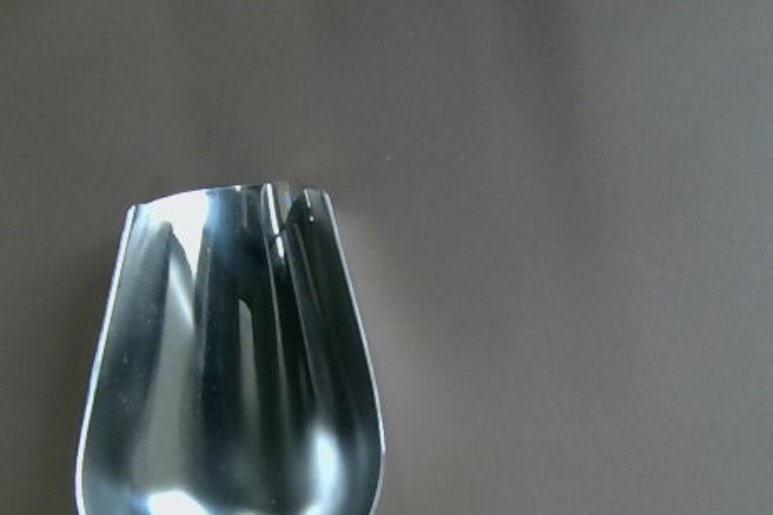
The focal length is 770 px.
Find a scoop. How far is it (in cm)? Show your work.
Position in the image: (231, 450)
Endpoints: (78, 447), (376, 499)
Apparent size = √((376 − 78)² + (499 − 447)²) = 303 px
Real size ≈ 9.6 cm
Depth = focal length × real size ÷ apparent size = 770 × 9.6 ÷ 303 = 24.4 cm
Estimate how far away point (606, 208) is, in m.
0.263
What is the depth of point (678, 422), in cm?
25.8
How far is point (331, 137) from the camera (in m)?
0.275
